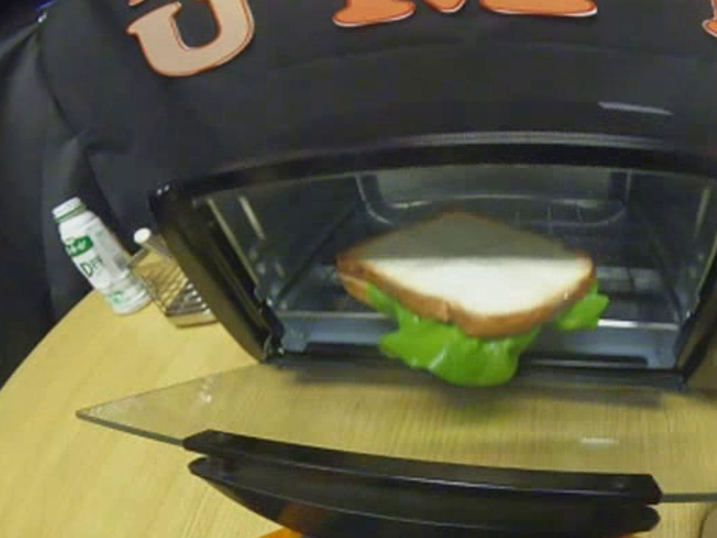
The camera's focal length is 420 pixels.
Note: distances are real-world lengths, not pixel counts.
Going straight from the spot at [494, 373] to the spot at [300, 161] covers 17.0cm.
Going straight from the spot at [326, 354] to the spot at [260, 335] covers 6.4cm.
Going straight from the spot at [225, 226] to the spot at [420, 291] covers 15.7cm.
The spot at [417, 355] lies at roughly 24.4cm from the camera.
